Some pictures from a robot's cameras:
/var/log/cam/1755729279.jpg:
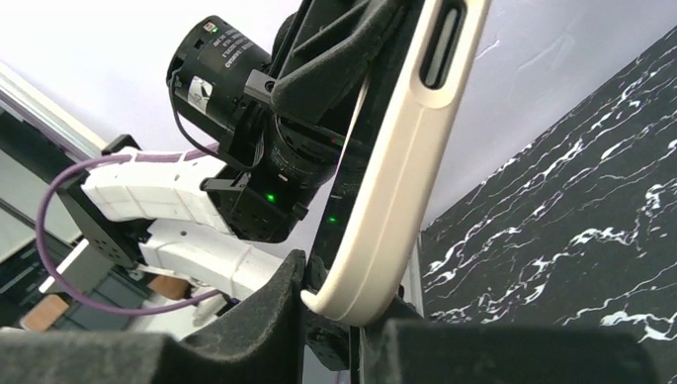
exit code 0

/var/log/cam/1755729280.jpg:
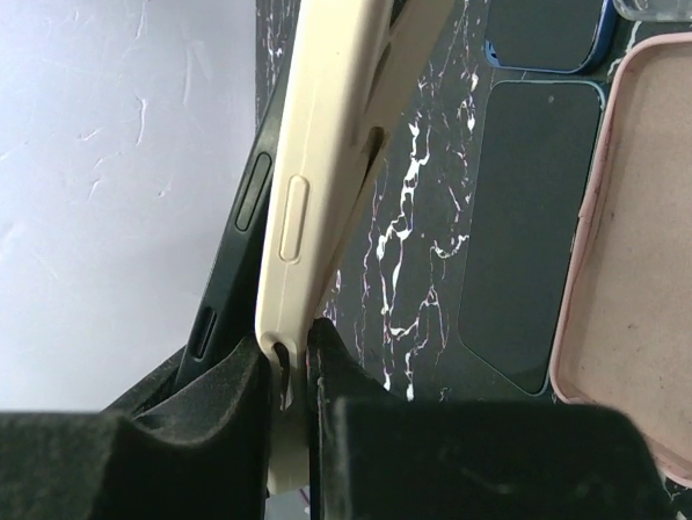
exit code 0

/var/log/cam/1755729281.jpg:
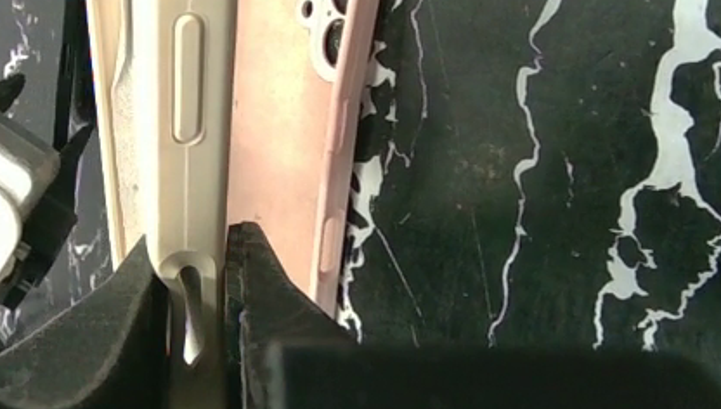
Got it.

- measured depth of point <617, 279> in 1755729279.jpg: 351 mm
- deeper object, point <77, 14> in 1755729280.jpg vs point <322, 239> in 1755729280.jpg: point <77, 14> in 1755729280.jpg
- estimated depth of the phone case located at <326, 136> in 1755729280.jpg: 93 mm
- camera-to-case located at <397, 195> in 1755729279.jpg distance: 85 mm
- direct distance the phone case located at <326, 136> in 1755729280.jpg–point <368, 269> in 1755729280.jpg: 323 mm
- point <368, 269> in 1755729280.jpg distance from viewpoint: 414 mm
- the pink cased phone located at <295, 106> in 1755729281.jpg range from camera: 263 mm
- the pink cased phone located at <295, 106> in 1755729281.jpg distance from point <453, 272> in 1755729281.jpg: 81 mm
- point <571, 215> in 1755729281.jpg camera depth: 197 mm
